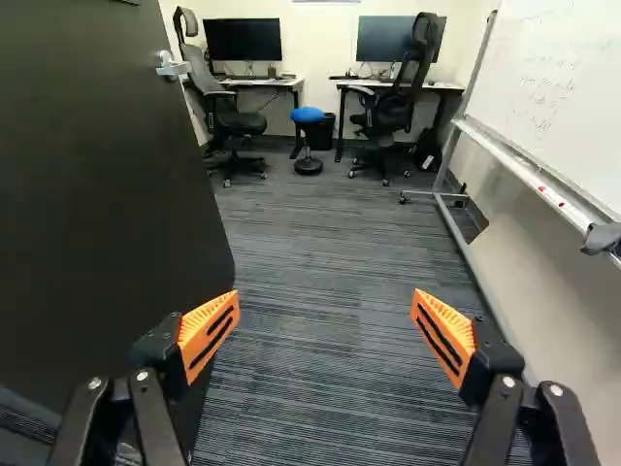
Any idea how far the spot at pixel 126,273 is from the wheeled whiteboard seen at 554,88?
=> distance from the spot at pixel 126,273 to the wheeled whiteboard seen at 554,88 is roughly 1486 mm
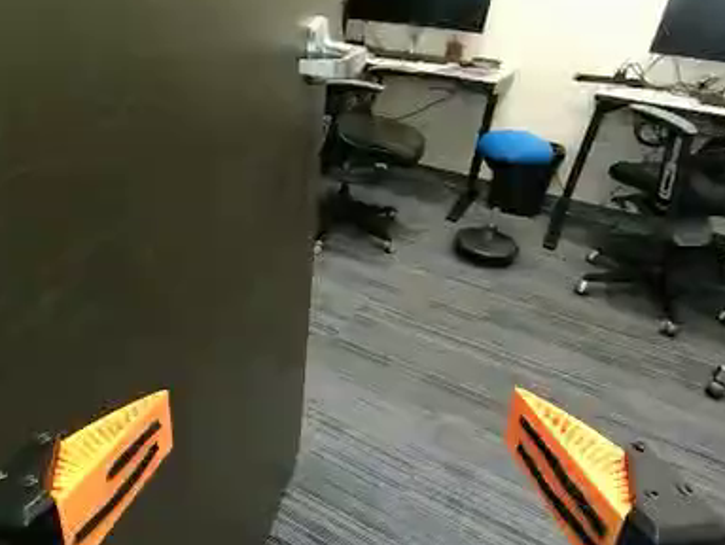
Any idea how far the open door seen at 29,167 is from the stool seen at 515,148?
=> distance from the open door seen at 29,167 to the stool seen at 515,148 is roughly 1989 mm
